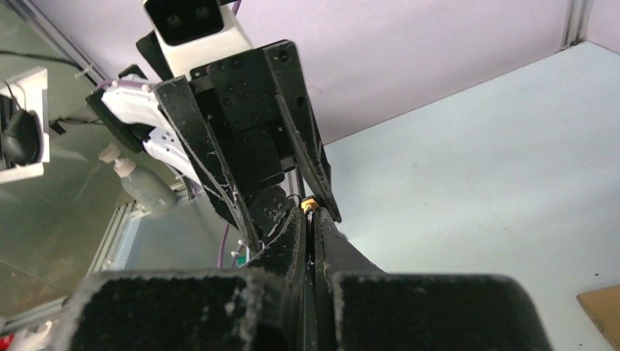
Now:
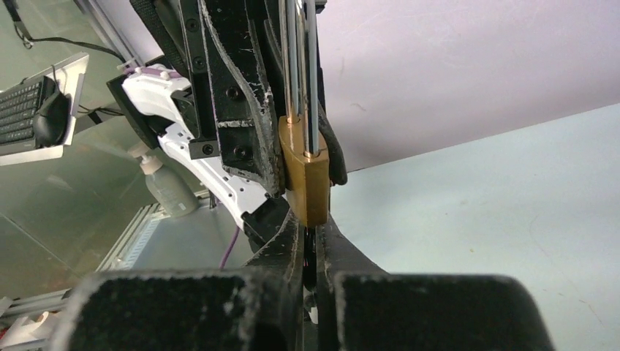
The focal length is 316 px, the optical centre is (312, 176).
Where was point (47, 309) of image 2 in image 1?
[48, 318]
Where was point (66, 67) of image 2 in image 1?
[21, 83]
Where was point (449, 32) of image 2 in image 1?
[389, 15]
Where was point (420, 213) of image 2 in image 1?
[381, 178]
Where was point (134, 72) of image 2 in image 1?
[110, 85]
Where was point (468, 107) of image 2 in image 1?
[411, 78]
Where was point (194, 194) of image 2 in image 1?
[170, 188]
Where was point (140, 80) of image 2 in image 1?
[120, 92]
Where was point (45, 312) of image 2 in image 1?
[48, 322]
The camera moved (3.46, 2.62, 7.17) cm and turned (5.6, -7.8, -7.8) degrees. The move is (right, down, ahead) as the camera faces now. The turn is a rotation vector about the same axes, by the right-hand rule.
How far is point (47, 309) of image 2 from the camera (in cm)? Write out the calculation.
Match in image 1: (48, 318)
Lens distortion: small
Corrected for the turn = (48, 318) rotated by (-5.6, 7.8, 7.8) degrees = (88, 307)
Shift in x = 88 − 47 = 41 px
Pixels from centre = 88 − 312 = -224 px
Depth = (focal length × move right − pixels from centre × move ahead) / shift = (316 × 3.46 − (-224) × 7.17) / 41 = (1093.36 − (-1606.08)) / 41 = 2699.44 / 41 = 65.8 cm
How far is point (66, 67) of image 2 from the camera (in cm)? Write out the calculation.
Match in image 1: (21, 83)
Lens distortion: small
Corrected for the turn = (21, 83) rotated by (-5.6, 7.8, 7.8) degrees = (109, 92)
Shift in x = 109 − 66 = 43 px
Pixels from centre = 109 − 312 = -203 px
Depth = (focal length × move right − pixels from centre × move ahead) / shift = (316 × 3.46 − (-203) × 7.17) / 43 = (1093.36 − (-1455.51)) / 43 = 2548.87 / 43 = 59.3 cm
